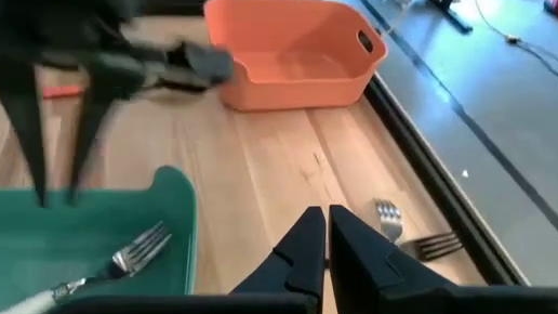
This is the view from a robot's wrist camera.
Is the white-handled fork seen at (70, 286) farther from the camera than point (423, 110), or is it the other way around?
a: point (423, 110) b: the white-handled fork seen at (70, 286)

a: point (423, 110)

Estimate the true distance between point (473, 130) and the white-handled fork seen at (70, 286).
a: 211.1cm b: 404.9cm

a: 211.1cm

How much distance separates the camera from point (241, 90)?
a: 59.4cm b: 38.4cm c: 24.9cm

b: 38.4cm

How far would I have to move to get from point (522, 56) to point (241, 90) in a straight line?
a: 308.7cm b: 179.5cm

a: 308.7cm

